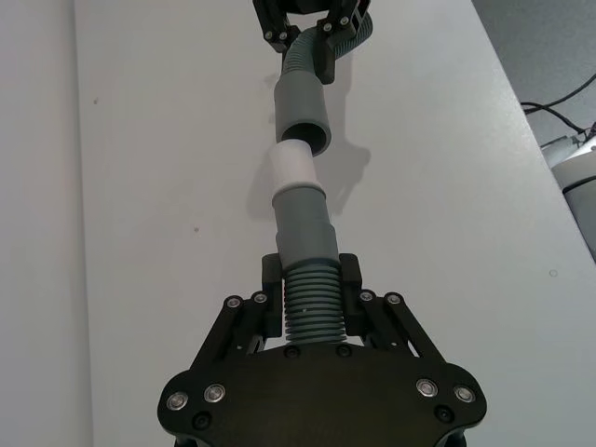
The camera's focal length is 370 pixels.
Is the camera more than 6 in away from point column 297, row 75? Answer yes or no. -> yes
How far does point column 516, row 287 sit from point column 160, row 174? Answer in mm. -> approx. 377 mm
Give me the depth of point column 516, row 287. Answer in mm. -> approx. 266 mm
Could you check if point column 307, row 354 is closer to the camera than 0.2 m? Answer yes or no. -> yes
